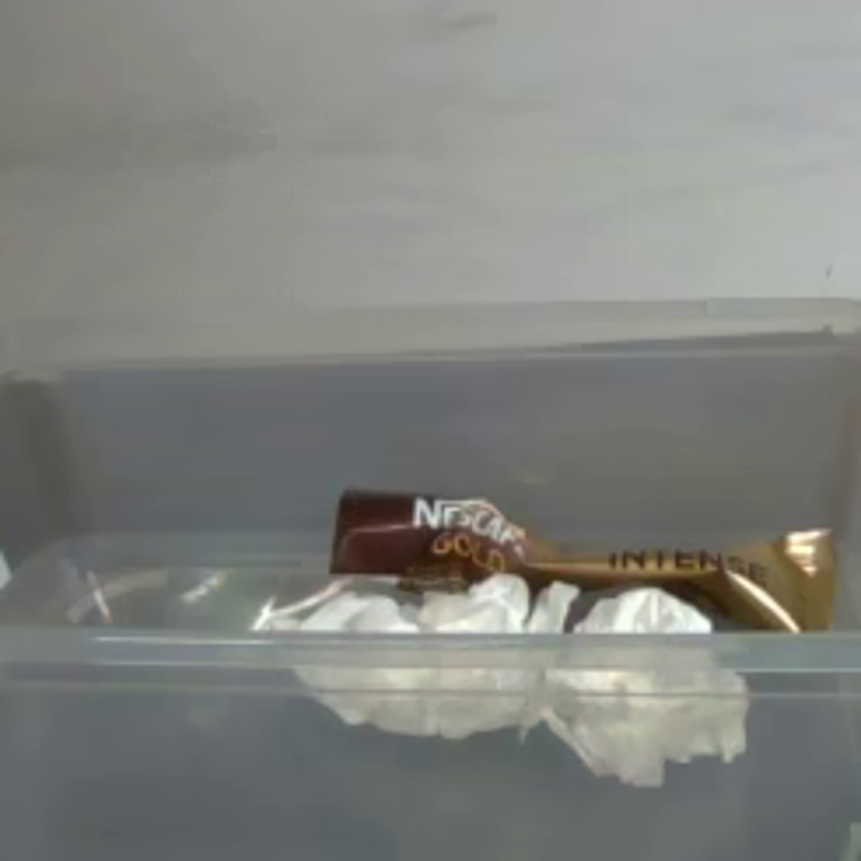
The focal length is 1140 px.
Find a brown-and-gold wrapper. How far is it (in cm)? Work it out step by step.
Pixel: (439, 544)
Edges: (333, 539), (835, 583)
Size in the image = √((835 − 333)² + (583 − 539)²) = 504 px
Real size ≈ 16.6 cm
Distance = focal length × real size / size in the image = 1140 × 16.6 / 504 = 37.5 cm
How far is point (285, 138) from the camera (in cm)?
57.2
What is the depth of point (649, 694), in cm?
23.5
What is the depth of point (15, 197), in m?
0.587
